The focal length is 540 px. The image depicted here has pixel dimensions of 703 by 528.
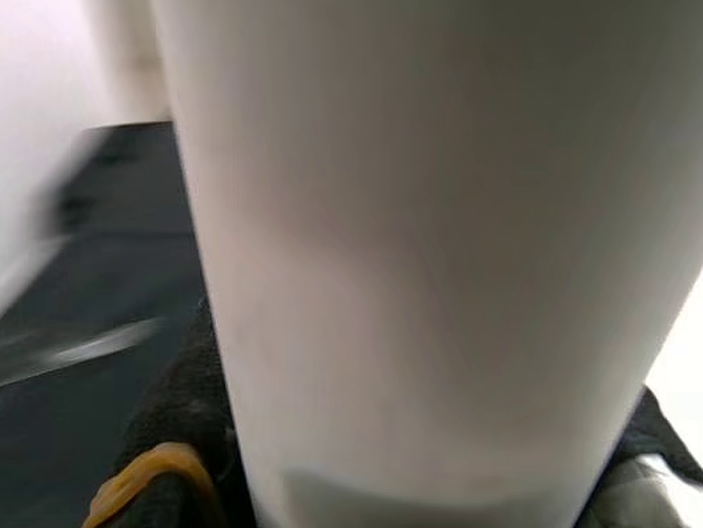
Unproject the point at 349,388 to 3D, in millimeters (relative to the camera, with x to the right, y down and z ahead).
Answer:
(0, 14, 61)

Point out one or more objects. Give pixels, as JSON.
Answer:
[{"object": "yellow band", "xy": [147, 478]}]

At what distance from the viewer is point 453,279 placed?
0.053m

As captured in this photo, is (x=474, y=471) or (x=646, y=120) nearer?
(x=646, y=120)

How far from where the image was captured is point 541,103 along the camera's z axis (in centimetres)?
4.4

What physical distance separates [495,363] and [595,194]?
2.0cm

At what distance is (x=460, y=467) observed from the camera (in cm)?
6.6

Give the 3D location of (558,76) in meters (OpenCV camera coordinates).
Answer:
(0.016, -0.015, 0.043)

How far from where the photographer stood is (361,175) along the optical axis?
4.8 centimetres

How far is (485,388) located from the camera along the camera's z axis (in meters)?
0.060

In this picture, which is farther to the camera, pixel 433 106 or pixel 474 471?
pixel 474 471

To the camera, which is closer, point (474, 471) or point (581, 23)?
point (581, 23)

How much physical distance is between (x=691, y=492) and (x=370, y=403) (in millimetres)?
41

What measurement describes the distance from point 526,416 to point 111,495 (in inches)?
2.00

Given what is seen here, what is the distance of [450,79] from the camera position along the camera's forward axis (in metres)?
0.043

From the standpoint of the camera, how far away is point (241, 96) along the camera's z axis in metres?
0.048

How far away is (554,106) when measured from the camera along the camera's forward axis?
0.044 m

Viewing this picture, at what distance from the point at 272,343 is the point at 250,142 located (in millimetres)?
23
